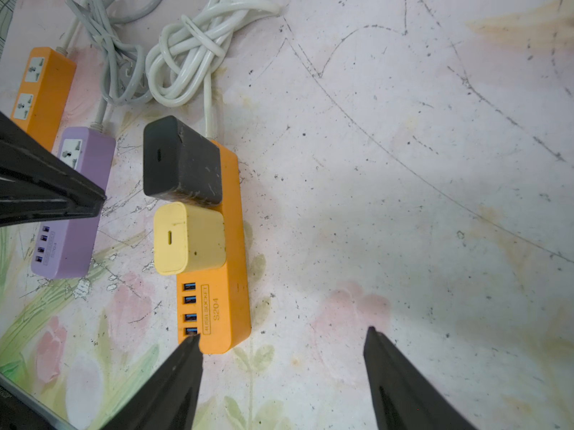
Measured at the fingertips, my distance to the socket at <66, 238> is 0.283 metres.
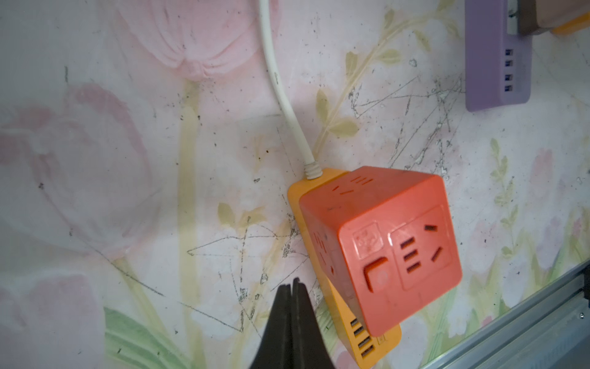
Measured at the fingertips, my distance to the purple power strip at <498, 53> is 0.276 metres.
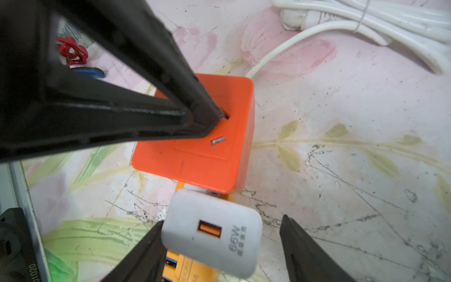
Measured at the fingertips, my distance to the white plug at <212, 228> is 0.018 metres.
